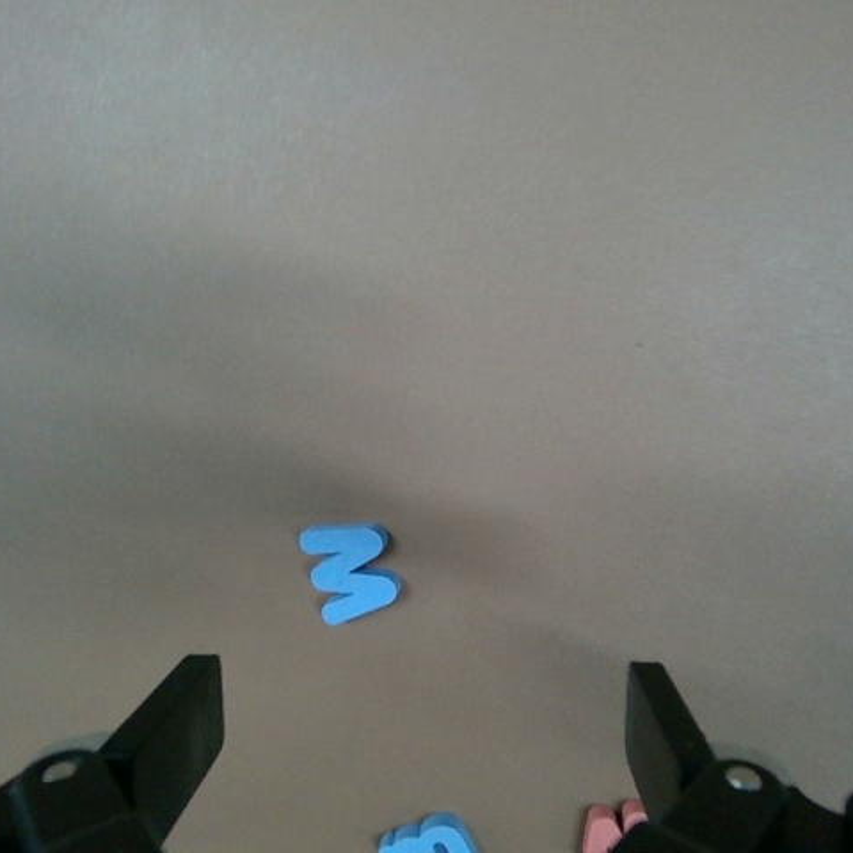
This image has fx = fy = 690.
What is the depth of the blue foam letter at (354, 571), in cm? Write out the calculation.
True size ≈ 3.4 cm
Edges: (340, 526), (366, 611)
Apparent size = √((366 - 340)² + (611 - 526)²) = 89 px
Depth = focal length × true size / apparent size = 690 × 3.4 / 89 = 26.4 cm
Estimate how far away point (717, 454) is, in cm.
24.9
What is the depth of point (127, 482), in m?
0.270
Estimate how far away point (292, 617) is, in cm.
27.4
